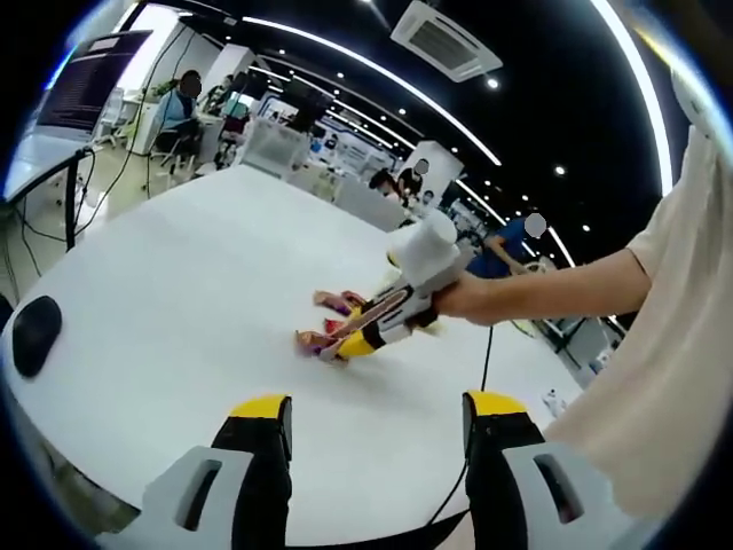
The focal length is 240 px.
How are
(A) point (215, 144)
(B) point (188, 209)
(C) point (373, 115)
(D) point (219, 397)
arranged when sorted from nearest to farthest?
(D) point (219, 397)
(B) point (188, 209)
(A) point (215, 144)
(C) point (373, 115)

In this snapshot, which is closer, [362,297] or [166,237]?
[166,237]

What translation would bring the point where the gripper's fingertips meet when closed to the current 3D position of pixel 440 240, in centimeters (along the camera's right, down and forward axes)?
(7.0, -9.3, 10.7)

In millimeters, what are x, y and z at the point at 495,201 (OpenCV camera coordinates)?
(2977, -1982, 5120)

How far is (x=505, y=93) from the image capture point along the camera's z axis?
84.60 inches

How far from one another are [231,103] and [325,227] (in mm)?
3486

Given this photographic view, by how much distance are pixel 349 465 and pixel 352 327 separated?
18.3cm

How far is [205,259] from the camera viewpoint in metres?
0.326

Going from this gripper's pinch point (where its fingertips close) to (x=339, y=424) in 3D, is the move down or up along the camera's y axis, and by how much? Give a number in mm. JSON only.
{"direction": "down", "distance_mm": 109}

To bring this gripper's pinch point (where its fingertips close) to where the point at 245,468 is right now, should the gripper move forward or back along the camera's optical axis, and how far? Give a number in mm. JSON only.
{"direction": "back", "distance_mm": 75}

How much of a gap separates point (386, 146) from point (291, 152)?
4.644 meters

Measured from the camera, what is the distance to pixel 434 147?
5.060m

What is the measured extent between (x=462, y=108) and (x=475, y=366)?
422.0cm

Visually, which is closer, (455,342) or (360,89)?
(455,342)

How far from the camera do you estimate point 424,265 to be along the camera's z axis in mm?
247

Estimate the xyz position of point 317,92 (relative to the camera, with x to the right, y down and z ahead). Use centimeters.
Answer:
(-61.9, -216.3, 208.3)

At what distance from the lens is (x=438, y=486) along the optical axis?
0.215 metres

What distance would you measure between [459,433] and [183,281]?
1.552 feet

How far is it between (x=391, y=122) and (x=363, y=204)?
5.153m

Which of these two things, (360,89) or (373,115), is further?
(373,115)

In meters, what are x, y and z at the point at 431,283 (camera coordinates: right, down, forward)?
(0.062, 0.001, 0.250)

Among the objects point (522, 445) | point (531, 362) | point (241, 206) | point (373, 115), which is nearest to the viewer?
point (522, 445)

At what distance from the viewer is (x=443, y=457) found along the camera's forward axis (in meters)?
0.261

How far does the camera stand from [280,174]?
1.677 metres

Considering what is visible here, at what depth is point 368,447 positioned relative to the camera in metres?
0.231

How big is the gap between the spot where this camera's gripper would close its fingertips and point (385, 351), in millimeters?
293

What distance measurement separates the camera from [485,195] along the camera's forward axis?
5134 millimetres
